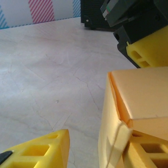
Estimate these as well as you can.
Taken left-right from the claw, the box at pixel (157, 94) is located 3.5 centimetres right.
